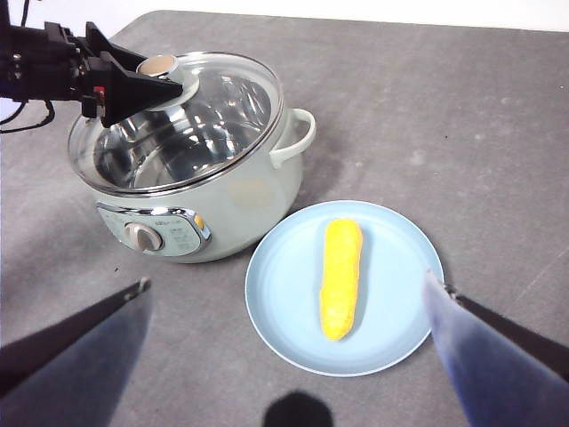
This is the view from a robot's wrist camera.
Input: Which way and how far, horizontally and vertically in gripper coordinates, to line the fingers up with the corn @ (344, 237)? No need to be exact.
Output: 6 centimetres right; 10 centimetres down
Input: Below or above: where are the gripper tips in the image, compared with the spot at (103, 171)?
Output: below
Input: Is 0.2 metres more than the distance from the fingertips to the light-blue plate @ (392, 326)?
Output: no
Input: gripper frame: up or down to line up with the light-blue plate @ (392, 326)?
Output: down
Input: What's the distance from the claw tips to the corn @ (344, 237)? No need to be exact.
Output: 28 centimetres
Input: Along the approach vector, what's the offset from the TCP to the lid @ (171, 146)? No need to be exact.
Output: 41 centimetres
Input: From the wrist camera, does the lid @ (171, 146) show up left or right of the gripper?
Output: left
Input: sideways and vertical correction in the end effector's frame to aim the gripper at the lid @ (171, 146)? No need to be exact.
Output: 16 centimetres left; 4 centimetres down
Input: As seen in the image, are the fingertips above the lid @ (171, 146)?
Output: no
